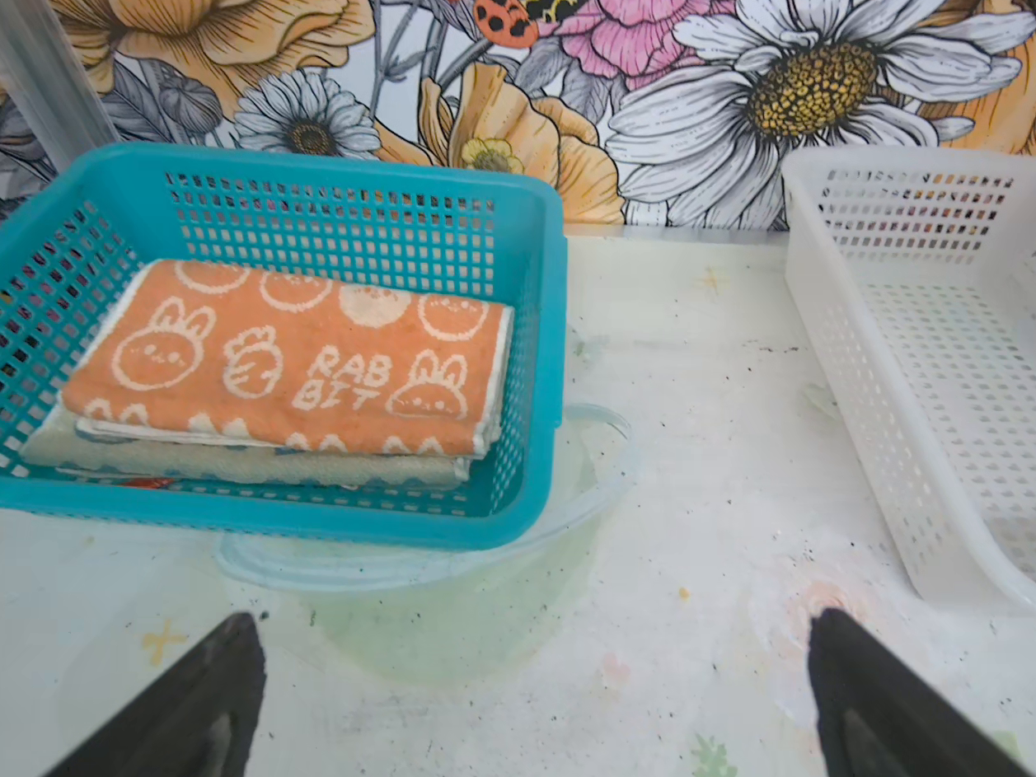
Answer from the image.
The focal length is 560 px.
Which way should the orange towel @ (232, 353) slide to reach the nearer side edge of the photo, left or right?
Left.

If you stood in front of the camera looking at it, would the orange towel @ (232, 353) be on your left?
No.

